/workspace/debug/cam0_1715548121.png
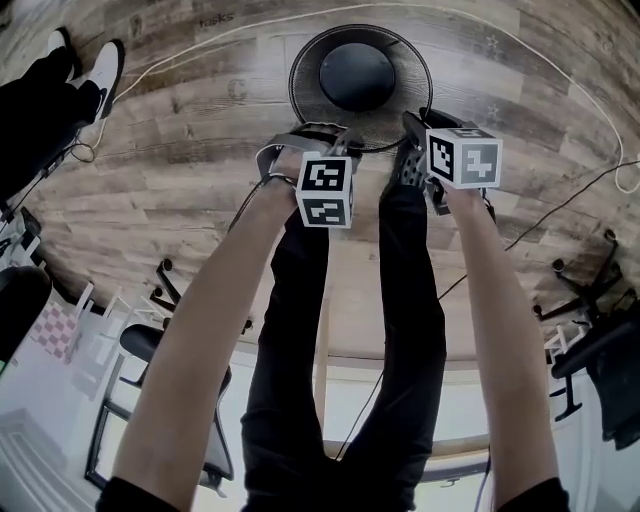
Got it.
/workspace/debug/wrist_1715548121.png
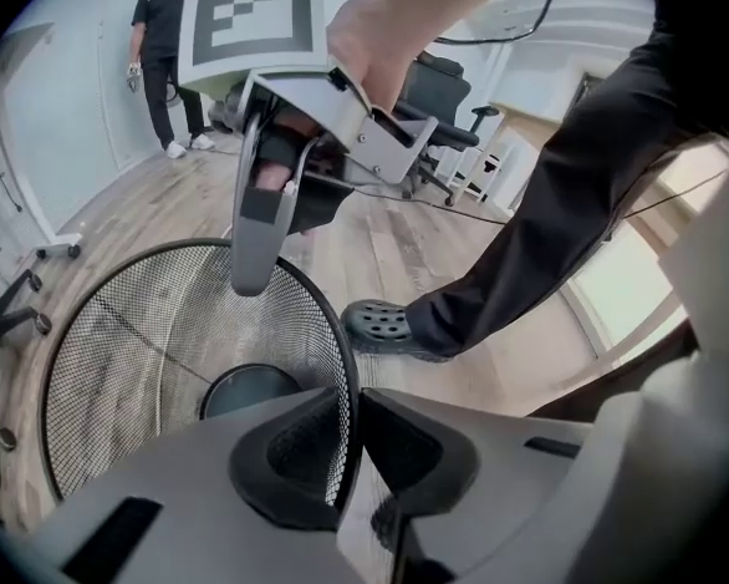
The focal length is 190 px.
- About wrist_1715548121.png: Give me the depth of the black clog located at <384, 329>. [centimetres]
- roughly 34.9 cm
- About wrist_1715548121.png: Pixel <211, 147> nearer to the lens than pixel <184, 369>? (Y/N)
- N
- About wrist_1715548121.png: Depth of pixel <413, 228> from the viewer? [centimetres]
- roughly 79.6 cm
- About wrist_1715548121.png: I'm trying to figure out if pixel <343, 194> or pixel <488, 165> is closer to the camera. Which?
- pixel <343, 194>
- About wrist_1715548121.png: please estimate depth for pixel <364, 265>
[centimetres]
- roughly 55.9 cm
